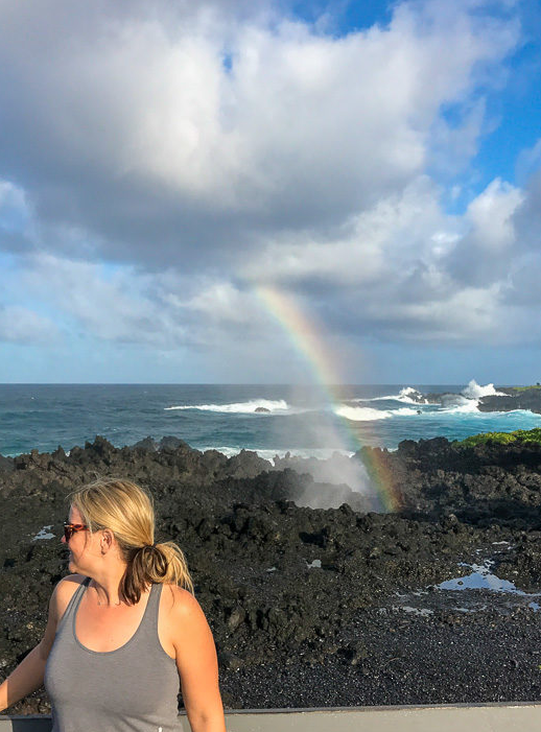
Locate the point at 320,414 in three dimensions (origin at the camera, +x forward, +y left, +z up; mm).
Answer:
(56807, -4681, -4739)

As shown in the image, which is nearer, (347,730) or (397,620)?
(347,730)

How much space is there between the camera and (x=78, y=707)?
182cm

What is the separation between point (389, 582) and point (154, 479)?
10.3 meters

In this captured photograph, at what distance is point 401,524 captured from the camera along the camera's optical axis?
11104 millimetres

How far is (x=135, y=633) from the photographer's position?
183 cm

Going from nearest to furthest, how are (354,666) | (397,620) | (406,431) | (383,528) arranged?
(354,666), (397,620), (383,528), (406,431)

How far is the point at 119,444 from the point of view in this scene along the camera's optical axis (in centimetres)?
4074

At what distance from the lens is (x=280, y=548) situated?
9.77 metres

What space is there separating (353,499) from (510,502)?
3700mm

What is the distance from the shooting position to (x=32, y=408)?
214ft

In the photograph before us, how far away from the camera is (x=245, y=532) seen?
10.2 metres

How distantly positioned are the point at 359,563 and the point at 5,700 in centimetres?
758

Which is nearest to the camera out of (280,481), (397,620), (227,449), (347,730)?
(347,730)

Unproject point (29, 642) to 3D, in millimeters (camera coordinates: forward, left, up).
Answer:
(5914, 2490, -2877)

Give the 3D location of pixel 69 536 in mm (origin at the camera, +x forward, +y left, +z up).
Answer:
(1957, 680, -580)

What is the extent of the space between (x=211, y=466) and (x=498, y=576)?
12.5 metres

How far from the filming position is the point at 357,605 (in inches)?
291

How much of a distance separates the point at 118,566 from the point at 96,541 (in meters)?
0.11

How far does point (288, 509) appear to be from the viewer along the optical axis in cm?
1197

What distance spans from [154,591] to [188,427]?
162 ft

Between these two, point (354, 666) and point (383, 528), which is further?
point (383, 528)
